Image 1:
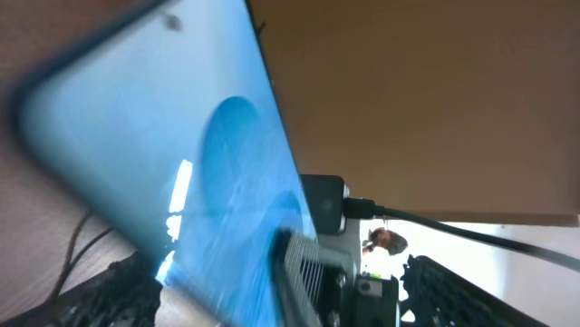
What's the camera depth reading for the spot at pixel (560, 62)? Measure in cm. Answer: 61.5 centimetres
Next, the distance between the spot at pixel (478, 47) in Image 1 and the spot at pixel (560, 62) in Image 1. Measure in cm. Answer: 16.2 centimetres
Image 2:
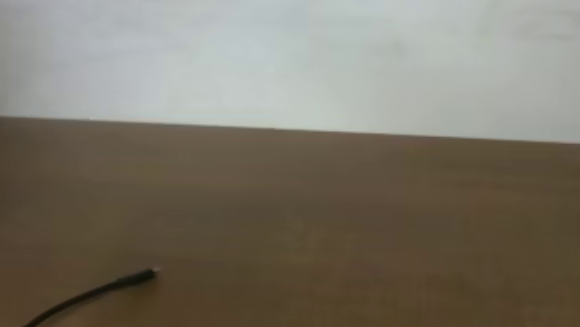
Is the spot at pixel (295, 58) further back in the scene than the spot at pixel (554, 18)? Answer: yes
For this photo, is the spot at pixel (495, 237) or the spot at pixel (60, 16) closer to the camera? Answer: the spot at pixel (495, 237)
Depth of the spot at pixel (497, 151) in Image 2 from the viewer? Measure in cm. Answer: 57.2 centimetres
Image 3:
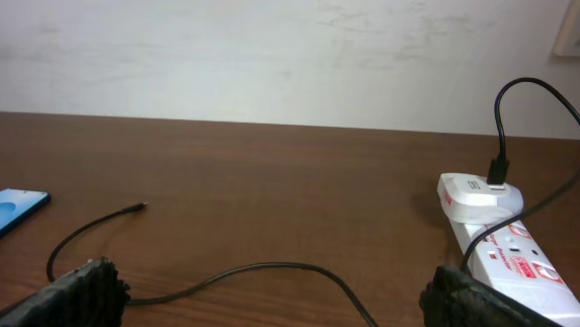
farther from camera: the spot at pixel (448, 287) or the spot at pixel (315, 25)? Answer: the spot at pixel (315, 25)
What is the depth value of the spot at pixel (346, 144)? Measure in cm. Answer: 56.5 centimetres
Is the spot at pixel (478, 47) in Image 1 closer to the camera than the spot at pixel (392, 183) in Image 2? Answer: no
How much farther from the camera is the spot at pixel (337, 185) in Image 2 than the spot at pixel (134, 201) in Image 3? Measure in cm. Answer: 11.4 centimetres
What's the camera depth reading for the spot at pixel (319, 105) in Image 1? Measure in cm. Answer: 82.3 centimetres
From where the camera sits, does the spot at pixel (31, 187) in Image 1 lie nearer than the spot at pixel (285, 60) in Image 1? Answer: yes
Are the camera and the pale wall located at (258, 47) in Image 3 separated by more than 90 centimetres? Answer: no
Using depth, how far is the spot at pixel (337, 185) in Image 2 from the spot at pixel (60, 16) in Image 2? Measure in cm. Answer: 39.3 centimetres
